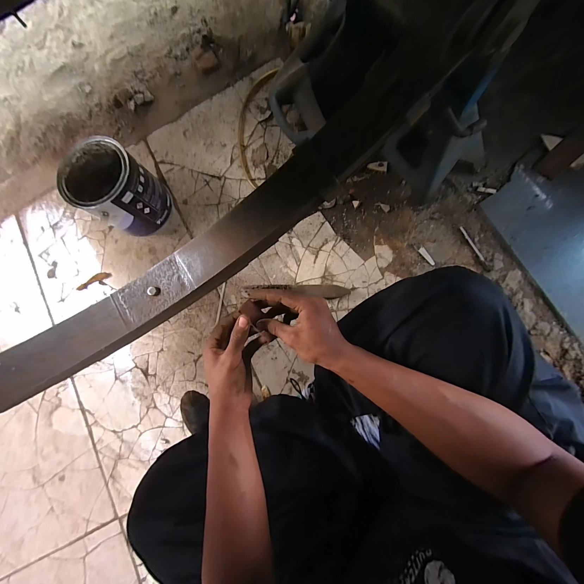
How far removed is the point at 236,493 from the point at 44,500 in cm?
54.6

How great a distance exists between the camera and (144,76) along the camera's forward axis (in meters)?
0.663

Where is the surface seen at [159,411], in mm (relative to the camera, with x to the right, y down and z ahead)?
(-289, 261, 574)

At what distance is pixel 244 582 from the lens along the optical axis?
30.2 cm

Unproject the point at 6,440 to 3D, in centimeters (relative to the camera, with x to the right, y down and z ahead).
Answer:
(-63.1, 32.8, 58.4)

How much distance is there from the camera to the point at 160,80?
0.660 meters

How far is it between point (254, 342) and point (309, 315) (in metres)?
0.119

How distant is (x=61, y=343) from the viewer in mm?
337

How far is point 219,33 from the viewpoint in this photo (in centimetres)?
64.5

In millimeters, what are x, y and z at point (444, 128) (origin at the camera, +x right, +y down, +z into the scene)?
(265, -284, 459)

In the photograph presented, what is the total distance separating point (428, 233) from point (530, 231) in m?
0.180

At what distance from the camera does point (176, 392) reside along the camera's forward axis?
1.893ft

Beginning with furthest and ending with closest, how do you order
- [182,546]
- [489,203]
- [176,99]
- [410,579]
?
[176,99] > [489,203] > [182,546] > [410,579]

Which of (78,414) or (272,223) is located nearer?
(272,223)

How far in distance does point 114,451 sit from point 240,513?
1.354ft

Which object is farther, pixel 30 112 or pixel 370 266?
pixel 30 112

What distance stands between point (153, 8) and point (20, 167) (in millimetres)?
539

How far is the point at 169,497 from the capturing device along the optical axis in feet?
1.243

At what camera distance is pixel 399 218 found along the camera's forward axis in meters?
0.584

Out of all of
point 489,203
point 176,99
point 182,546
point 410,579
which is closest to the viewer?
point 410,579

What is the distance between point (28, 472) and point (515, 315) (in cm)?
94.0

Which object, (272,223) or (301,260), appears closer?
(272,223)

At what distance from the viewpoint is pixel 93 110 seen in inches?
26.57
